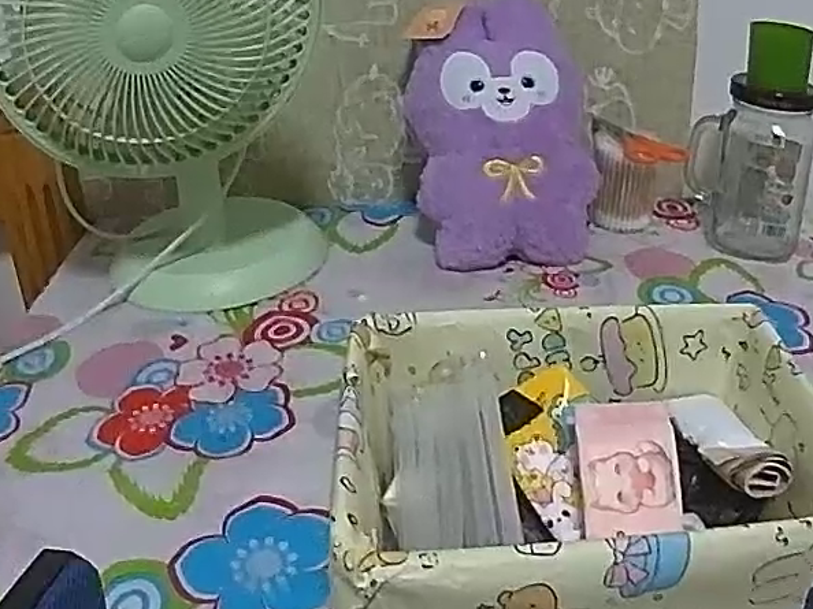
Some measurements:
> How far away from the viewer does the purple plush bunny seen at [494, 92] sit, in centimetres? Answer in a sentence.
The depth of the purple plush bunny seen at [494, 92] is 61.4 cm.
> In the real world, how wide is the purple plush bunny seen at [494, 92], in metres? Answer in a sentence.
The purple plush bunny seen at [494, 92] measures 0.127 m across.
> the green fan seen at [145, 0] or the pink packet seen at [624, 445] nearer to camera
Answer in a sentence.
Checking the green fan seen at [145, 0] against the pink packet seen at [624, 445], the one with less depth is the pink packet.
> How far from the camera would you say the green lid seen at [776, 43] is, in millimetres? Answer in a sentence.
The green lid seen at [776, 43] appears at a camera distance of 574 mm.
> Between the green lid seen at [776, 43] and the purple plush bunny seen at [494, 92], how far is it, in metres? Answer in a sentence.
The Euclidean distance from the purple plush bunny seen at [494, 92] to the green lid seen at [776, 43] measures 0.218 m.
